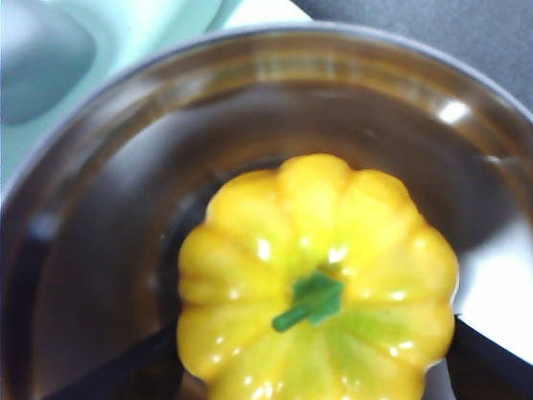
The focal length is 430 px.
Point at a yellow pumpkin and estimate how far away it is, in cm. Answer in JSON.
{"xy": [308, 288], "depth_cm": 9.5}
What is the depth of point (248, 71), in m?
0.105
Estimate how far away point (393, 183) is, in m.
0.103
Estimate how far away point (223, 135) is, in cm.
12.0
